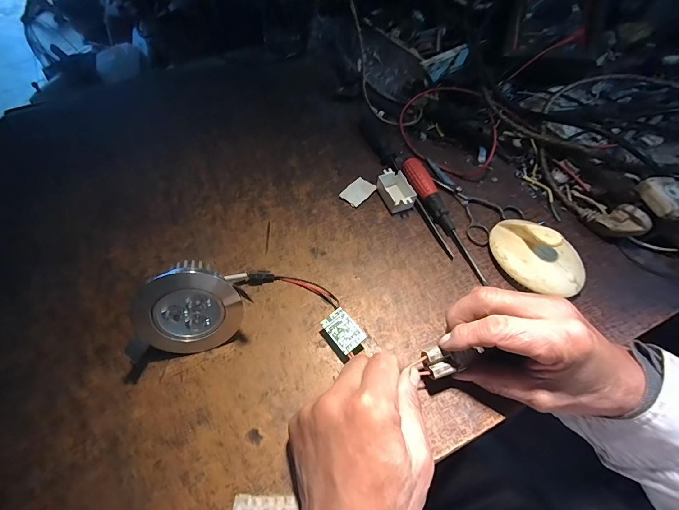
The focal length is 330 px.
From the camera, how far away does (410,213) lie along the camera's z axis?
0.377 meters

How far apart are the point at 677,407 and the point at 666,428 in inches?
0.63

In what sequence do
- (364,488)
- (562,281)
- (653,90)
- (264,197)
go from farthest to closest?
(653,90) > (264,197) > (562,281) > (364,488)

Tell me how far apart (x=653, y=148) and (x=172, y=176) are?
0.557 meters

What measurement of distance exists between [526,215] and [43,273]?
50.8cm

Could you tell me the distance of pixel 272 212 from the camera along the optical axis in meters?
0.369

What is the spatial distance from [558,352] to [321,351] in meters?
0.174

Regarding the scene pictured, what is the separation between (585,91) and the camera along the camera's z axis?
18.00 inches

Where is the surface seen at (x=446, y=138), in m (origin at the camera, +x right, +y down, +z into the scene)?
(0.137, -0.151, 0.435)

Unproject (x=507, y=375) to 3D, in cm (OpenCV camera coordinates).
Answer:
(12.5, 9.0, 25.7)

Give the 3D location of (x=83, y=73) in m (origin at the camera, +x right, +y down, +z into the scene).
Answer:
(-0.928, -0.657, 1.165)

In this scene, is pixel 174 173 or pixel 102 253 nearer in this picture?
pixel 102 253

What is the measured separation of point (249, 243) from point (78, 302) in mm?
164

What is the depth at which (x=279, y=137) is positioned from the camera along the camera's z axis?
0.433m

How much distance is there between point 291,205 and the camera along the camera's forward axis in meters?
0.376

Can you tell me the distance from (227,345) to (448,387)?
19.2 centimetres

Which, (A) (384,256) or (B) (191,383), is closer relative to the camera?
(B) (191,383)

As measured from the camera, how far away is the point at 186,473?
9.52 inches

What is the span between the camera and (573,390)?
0.783 feet

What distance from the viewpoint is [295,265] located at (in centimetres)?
33.6

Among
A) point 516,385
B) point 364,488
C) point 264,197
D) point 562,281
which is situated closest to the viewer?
point 364,488

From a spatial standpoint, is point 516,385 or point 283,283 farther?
point 283,283

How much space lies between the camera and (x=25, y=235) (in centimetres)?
33.9
